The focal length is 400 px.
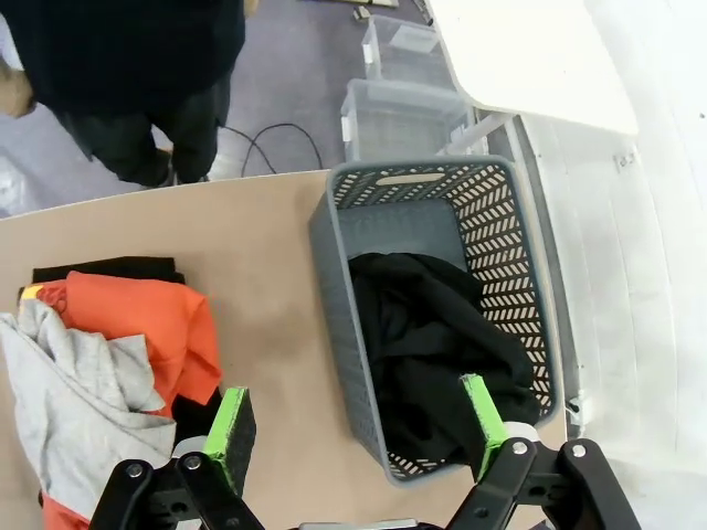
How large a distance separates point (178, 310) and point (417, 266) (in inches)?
8.58

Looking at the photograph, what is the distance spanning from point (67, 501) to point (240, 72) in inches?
59.52

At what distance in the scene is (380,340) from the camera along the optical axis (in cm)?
33.5

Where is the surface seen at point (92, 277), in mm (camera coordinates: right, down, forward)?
(-238, 10, 311)

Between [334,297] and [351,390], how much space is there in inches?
3.84

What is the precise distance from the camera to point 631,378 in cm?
130.8

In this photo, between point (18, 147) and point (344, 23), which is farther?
point (344, 23)

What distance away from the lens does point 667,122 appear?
3.399 ft

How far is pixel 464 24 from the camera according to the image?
2.052 ft

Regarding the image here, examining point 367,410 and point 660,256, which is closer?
point 367,410

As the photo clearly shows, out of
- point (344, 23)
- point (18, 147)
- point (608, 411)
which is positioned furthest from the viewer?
point (344, 23)

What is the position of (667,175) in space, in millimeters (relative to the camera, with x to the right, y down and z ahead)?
(1127, -328, 1086)

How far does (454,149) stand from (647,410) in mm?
1285

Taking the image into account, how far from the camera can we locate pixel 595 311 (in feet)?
4.853

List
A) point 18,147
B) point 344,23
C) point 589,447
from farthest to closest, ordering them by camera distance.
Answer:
point 344,23
point 18,147
point 589,447

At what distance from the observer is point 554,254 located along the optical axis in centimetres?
168.1

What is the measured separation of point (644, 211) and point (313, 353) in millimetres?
1406

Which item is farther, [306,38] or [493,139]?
[493,139]

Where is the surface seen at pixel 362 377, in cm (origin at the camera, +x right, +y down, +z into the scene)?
(0.9, 9.9, 34.9)

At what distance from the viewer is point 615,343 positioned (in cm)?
138.7

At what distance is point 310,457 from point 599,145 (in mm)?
1571

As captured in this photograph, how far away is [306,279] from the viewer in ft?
1.480

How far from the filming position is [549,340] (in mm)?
401
